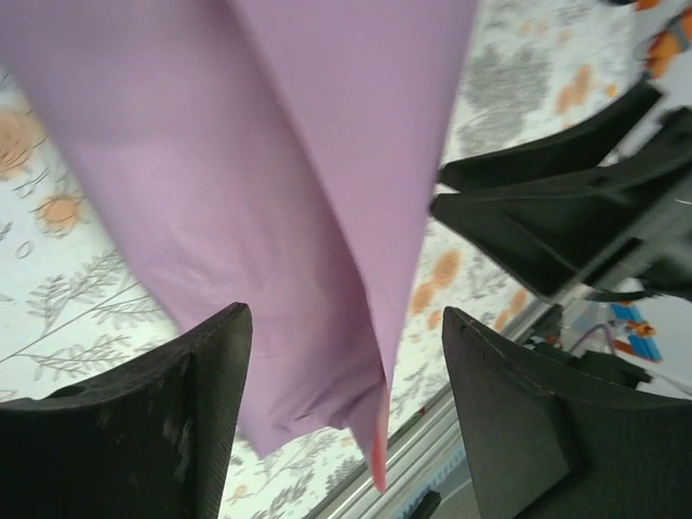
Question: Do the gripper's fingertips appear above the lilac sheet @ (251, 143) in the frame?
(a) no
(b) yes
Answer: (a) no

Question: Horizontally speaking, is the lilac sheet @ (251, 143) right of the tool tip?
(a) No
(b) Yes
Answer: (a) No

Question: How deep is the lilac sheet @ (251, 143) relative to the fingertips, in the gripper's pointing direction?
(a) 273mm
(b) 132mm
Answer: (b) 132mm

